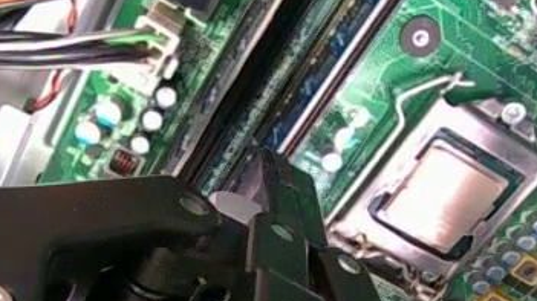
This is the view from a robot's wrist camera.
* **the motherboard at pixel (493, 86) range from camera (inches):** 7.3
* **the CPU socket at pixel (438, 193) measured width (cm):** 6.2
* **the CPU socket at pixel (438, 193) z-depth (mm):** 197
